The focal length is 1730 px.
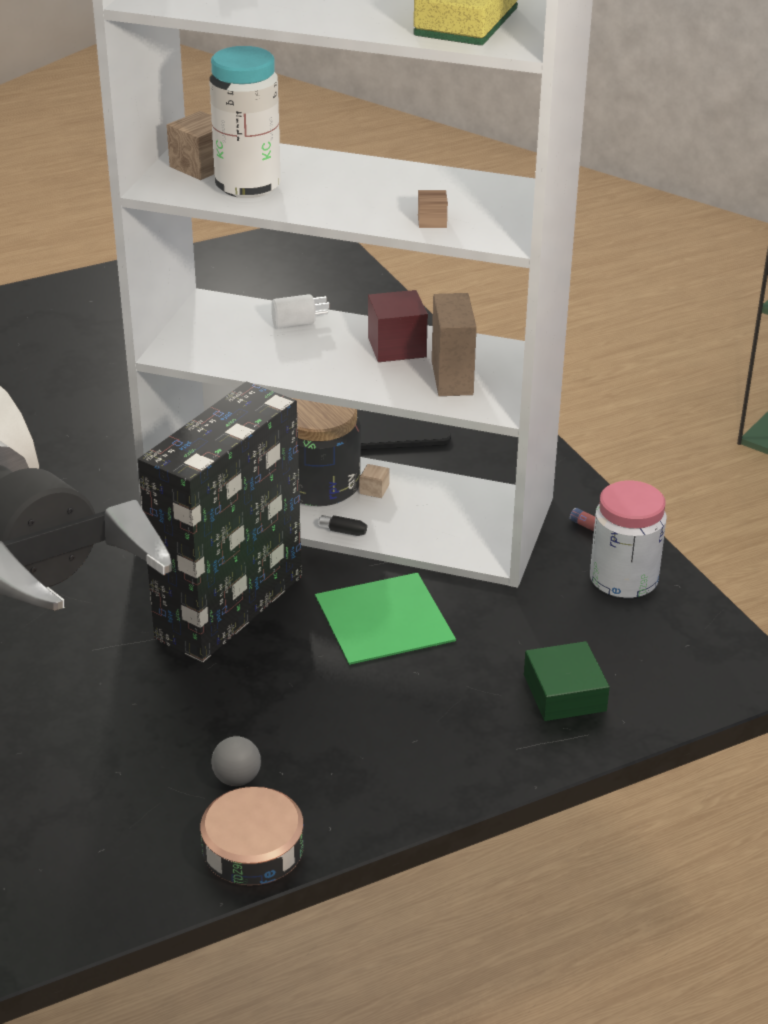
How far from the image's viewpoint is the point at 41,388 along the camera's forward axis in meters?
2.03

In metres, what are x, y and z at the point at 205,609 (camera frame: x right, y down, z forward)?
(-0.166, 0.091, 1.610)

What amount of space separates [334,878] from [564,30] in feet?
2.38

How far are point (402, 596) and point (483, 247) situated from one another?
374mm

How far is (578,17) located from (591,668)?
57.8 centimetres

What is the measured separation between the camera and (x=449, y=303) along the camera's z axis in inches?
65.35

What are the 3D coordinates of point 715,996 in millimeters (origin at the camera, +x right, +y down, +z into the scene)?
(460, 672, 2399)

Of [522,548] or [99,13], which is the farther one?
[522,548]

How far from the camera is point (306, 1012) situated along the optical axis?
2373 millimetres

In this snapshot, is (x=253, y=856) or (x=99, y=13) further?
(x=99, y=13)

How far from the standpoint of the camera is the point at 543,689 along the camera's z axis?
1567 millimetres

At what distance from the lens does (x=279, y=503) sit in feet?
5.44

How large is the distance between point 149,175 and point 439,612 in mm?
506

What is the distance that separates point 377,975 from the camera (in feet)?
7.95

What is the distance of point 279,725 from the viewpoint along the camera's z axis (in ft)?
5.16

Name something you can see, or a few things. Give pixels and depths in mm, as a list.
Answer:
- cube (397, 326): 1699 mm
- charger (297, 310): 1756 mm

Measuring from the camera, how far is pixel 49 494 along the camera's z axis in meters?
1.31

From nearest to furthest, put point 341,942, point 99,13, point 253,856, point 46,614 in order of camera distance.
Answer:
1. point 253,856
2. point 99,13
3. point 46,614
4. point 341,942
